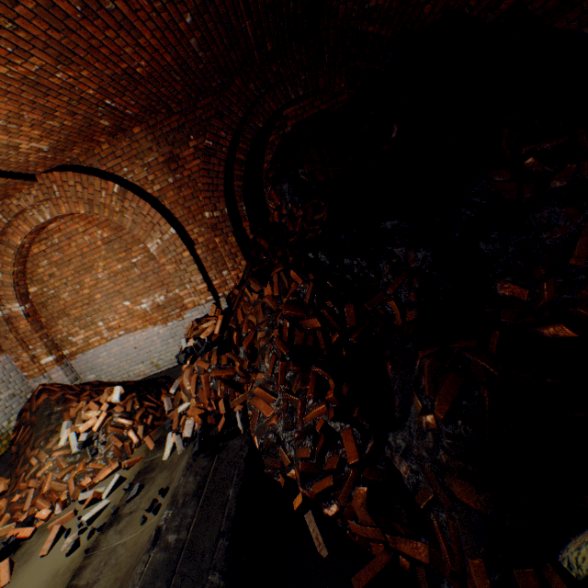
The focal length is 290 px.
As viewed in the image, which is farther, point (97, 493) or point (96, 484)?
point (96, 484)

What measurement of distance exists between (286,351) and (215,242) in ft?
9.45

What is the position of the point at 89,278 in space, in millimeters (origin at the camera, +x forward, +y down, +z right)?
(6008, -310, -4177)

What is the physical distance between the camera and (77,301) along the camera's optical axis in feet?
20.2

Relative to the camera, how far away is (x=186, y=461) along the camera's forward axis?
3422mm

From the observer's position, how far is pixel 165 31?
3.19 meters

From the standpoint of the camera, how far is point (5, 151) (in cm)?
404

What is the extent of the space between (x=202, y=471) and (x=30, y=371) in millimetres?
5416

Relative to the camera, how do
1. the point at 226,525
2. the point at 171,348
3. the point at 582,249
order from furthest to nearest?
the point at 171,348
the point at 226,525
the point at 582,249

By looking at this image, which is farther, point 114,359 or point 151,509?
point 114,359

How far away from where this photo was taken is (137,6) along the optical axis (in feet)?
9.04

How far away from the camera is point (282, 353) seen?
3.42 meters

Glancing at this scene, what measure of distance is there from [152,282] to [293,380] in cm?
414

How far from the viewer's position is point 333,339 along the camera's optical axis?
3.43 meters

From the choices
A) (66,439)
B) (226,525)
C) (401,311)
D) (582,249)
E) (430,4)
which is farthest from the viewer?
(66,439)

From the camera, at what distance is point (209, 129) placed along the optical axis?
4.75 m

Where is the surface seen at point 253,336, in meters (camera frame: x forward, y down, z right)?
(4.53, 0.66, -0.63)

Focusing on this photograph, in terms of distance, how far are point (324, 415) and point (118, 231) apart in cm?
531

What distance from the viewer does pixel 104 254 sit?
5855 mm

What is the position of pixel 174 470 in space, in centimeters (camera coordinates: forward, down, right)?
(368, 221, -150)

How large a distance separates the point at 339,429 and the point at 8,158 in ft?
18.8

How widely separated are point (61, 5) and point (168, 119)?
245 cm

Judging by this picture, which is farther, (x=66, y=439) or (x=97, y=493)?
(x=66, y=439)
